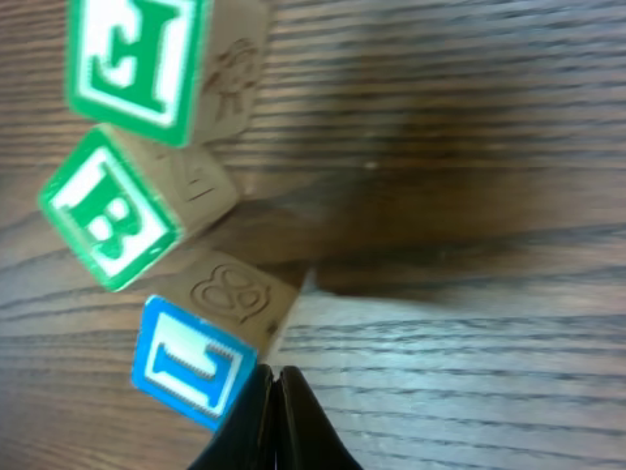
How do the spot at (578, 182) and the spot at (438, 407) compare, which is closer to the camera? Use a full sentence.
Answer: Depth-wise, of the spot at (578, 182) and the spot at (438, 407), the nearer is the spot at (578, 182).
Judging from the image, how far is the spot at (440, 430) from the spot at (8, 371) in cm? Use a full sentence.
Answer: A string stretched from the spot at (440, 430) to the spot at (8, 371) would measure 17.3 cm.
What's the distance from my viewpoint to the spot at (50, 438) in cm? Use a full sentence.
Answer: The distance from the camera to the spot at (50, 438) comes out to 17.6 cm.
the depth at the spot at (217, 167) in cm? Use a full sentence.
Answer: From the look of it, the spot at (217, 167) is 11.0 cm from the camera.
Which would the camera see as farther away: the spot at (8, 371) or the spot at (440, 430)? Use a full sentence.
Answer: In terms of distance to the camera, between the spot at (8, 371) and the spot at (440, 430) the larger belongs to the spot at (8, 371).
